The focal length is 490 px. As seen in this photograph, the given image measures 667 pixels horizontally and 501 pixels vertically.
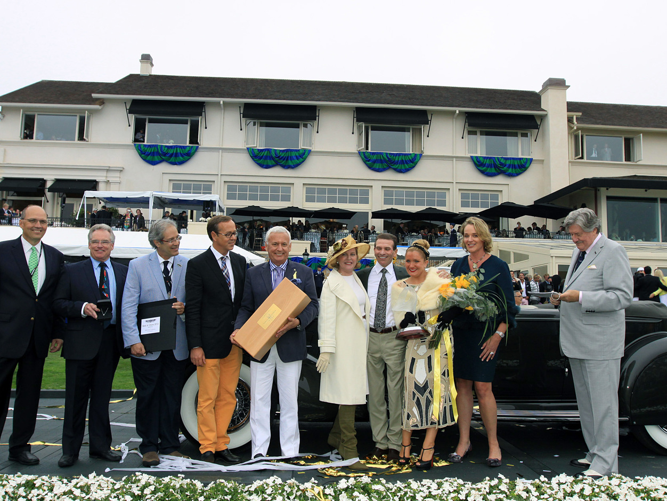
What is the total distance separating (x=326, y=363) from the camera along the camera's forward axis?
13.7 feet

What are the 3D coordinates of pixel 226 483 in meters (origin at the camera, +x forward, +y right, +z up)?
(3.18, -0.69, -1.50)

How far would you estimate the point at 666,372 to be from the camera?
432cm

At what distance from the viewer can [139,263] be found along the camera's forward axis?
4.43m

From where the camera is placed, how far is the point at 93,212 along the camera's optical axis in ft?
71.7

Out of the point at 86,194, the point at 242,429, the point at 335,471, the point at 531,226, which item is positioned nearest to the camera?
the point at 335,471

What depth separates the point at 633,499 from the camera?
2.91m

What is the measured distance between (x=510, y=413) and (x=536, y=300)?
5.90ft

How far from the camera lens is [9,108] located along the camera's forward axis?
86.9ft

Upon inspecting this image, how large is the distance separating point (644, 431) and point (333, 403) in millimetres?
2828

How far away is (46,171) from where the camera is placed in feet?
84.7

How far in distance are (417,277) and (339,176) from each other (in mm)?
23039

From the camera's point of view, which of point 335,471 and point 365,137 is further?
point 365,137

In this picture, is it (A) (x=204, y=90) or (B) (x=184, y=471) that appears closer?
(B) (x=184, y=471)

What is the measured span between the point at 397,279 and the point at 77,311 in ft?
9.20

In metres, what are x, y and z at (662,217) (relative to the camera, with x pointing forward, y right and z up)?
(26.35, 17.62, 1.77)

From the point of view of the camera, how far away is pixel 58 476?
128 inches

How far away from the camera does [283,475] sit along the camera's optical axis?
3.83 metres

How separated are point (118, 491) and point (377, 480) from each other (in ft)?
5.25

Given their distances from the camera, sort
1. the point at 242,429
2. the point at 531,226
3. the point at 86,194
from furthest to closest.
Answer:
the point at 531,226 → the point at 86,194 → the point at 242,429

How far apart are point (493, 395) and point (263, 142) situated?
24660 millimetres

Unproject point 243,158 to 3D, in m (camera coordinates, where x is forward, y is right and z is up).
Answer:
(26.83, -4.93, 5.04)

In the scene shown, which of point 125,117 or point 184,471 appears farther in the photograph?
point 125,117
